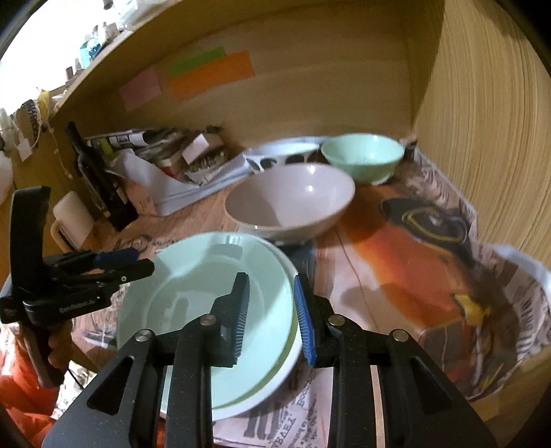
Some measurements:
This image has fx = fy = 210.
From where the picture was taken, the spot at pixel x=212, y=239 is about 219 millimetres away.
Comparing the spot at pixel x=232, y=263 and the spot at pixel x=293, y=135, the smaller distance from the camera belongs to the spot at pixel x=232, y=263.
Judging by eye, the spot at pixel x=198, y=195 is 399 millimetres from the camera.
Checking the spot at pixel x=292, y=137 against the spot at pixel x=380, y=100, the farther from the camera turns out to be the spot at pixel x=292, y=137.
Along the camera's viewing axis, the spot at pixel x=180, y=60 is 327 millimetres out.
